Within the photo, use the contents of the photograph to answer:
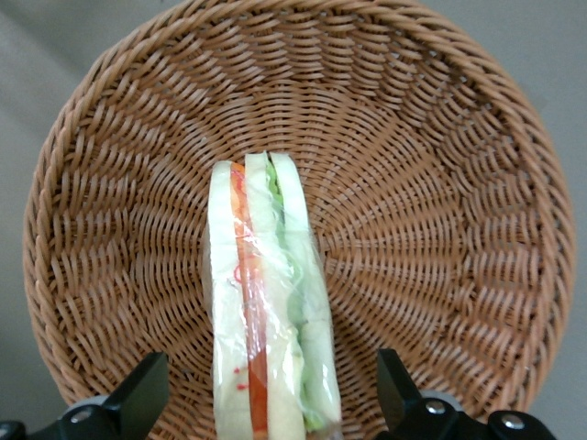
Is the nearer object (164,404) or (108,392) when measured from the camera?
(164,404)

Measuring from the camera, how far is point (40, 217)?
191 millimetres

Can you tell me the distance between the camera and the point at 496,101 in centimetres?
17.8

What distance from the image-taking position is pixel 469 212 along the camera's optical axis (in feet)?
0.73

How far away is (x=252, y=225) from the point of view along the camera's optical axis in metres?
0.17

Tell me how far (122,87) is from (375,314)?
0.666 feet

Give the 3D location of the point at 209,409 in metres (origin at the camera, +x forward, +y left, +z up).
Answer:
(0.230, 0.056, -0.119)

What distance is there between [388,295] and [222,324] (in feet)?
0.41

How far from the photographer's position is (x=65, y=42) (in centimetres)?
24.5

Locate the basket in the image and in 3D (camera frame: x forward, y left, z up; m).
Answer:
[441,183], at (0.227, -0.093, 0.027)

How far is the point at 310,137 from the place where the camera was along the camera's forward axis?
0.23 meters

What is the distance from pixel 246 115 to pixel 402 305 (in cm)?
15.8

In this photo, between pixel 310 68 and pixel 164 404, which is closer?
pixel 164 404

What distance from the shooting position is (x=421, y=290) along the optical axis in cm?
22.8

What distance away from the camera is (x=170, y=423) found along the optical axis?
21.4 cm

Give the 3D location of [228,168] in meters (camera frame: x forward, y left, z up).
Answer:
(0.197, 0.037, 0.032)

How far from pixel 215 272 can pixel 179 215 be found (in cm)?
8.8

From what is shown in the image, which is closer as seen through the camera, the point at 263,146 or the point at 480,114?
the point at 480,114
